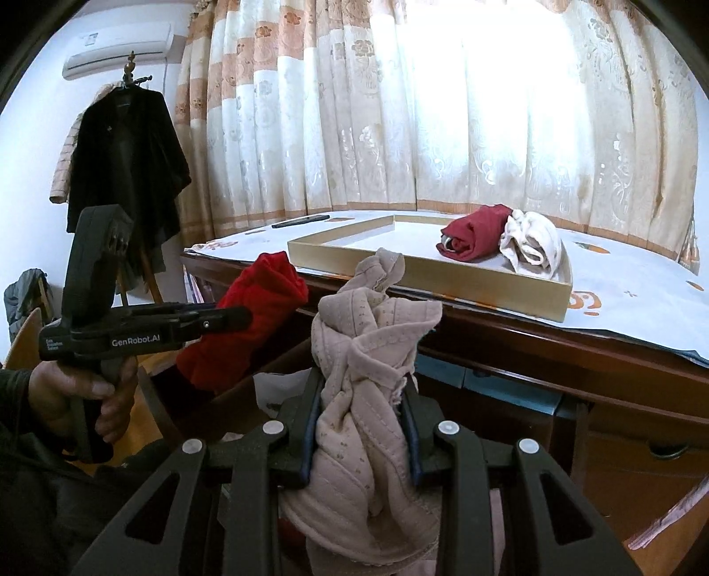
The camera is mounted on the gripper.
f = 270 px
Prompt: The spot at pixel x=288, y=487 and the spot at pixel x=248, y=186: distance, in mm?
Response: Just about 1287 millimetres.

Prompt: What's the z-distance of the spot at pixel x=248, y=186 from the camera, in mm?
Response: Around 1096 millimetres.

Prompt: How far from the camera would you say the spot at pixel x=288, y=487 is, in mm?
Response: 66 millimetres, roughly.

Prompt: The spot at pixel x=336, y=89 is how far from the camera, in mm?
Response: The depth is 685 millimetres.

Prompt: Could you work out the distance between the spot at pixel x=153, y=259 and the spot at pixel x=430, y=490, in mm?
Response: 1541 millimetres

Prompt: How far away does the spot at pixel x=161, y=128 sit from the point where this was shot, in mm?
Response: It's 813 millimetres away.

